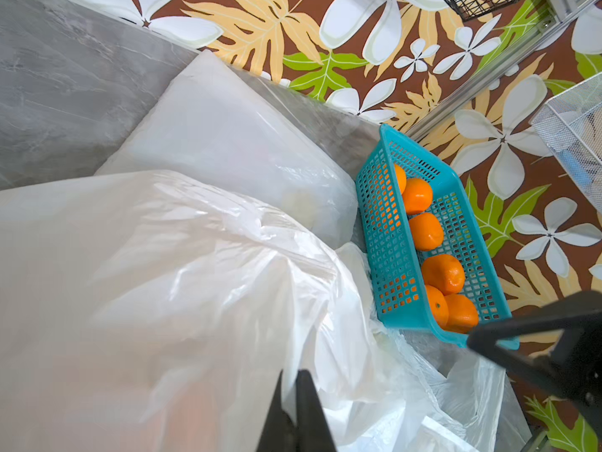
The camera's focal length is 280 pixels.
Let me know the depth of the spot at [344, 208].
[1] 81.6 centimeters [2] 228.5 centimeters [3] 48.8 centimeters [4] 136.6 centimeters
3
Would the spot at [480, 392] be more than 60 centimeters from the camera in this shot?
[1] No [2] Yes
1
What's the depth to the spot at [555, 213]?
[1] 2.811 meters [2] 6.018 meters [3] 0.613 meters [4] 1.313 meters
3
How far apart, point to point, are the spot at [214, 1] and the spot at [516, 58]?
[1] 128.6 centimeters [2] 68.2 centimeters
2
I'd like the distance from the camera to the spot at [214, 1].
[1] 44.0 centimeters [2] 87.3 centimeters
1
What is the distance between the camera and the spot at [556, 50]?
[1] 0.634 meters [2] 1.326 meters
1
